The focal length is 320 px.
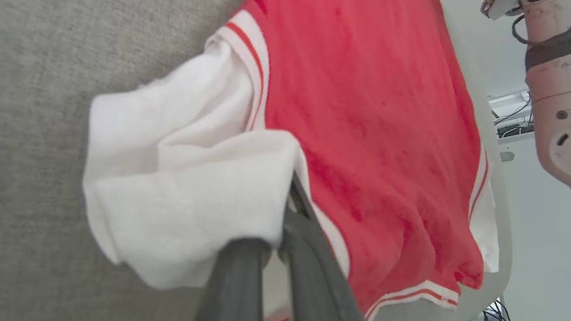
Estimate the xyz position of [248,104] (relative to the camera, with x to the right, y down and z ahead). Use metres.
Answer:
(-0.015, -0.022, 0.121)

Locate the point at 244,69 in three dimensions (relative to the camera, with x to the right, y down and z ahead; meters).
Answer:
(-0.016, -0.036, 0.124)

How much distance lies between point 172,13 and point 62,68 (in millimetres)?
46

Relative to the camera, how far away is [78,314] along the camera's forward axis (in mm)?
96

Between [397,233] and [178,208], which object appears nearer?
[178,208]

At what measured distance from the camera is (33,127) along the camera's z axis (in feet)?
0.297

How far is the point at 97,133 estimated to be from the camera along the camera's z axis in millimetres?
92

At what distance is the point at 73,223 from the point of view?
98mm

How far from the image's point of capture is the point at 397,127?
0.204 m

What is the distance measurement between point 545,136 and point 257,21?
1.135 ft

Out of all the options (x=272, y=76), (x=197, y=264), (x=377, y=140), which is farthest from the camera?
(x=377, y=140)

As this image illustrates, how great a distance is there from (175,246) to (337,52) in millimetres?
128

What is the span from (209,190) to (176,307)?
0.051 m

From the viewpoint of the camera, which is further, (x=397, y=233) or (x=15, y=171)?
(x=397, y=233)

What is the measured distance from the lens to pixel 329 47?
164 millimetres

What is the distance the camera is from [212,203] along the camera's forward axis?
0.300ft

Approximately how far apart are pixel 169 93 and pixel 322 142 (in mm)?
74

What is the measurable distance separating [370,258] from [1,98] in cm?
15.2

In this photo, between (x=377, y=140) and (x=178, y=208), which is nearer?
(x=178, y=208)

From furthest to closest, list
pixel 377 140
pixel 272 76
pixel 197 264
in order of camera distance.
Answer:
pixel 377 140
pixel 272 76
pixel 197 264

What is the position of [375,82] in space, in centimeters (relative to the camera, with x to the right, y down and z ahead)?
(5.5, -4.8, 19.2)

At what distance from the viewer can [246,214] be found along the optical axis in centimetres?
8.9

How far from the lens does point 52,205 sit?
3.71 inches
